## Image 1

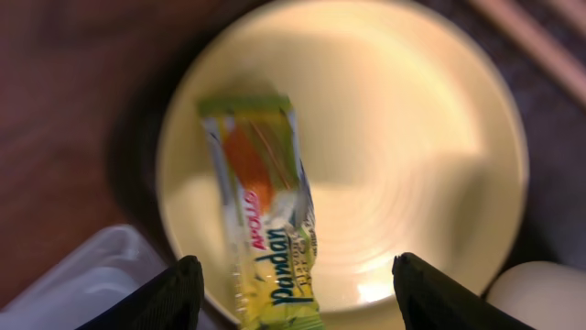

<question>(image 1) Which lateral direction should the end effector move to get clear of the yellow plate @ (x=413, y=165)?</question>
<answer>Left.</answer>
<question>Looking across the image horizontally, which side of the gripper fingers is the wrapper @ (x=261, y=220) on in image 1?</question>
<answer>Left.</answer>
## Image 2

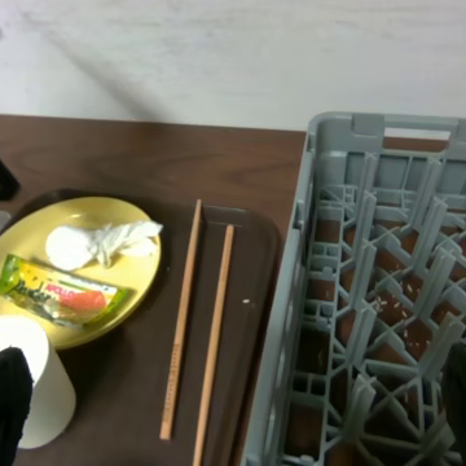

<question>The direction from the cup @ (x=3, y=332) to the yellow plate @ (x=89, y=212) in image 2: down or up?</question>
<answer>Up.</answer>
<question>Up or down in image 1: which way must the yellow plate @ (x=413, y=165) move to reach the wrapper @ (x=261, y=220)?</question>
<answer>Down.</answer>
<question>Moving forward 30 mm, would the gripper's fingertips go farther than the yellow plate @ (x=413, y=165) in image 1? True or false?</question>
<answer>False.</answer>
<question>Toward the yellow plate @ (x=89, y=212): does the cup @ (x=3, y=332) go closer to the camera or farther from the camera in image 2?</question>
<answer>Farther.</answer>
